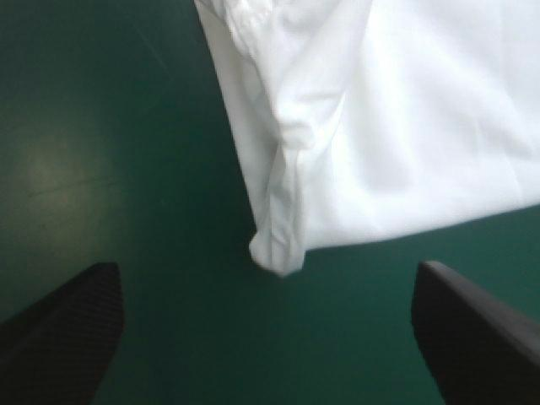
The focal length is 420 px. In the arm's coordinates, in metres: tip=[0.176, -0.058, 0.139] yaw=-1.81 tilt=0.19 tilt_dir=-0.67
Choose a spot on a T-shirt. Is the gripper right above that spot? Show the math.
T-shirt: at (278, 254)
Where the gripper would land: (259, 233)
Offset right in the picture ~ 0.008 m
Offset up in the picture ~ -0.008 m
Picture right, in the arm's axes = (cos(yaw), sin(yaw)) = (cos(-1.81), sin(-1.81)) = (-0.237, -0.972)
Picture up, in the arm's axes = (-sin(yaw), cos(yaw)) = (0.972, -0.237)
Move = offset right * picture right + offset up * picture up = 0.008 * (-0.237, -0.972) + (-0.008) * (0.972, -0.237) = (-0.010, -0.006) m
New position = tip + move = (0.176, -0.058) + (-0.010, -0.006) = (0.166, -0.064) m
Distance to move = sqrt((-0.010)**2 + (-0.006)**2) = 0.012 m
Lined up (within 0.02 m)? 0.012 < 0.02, so yes
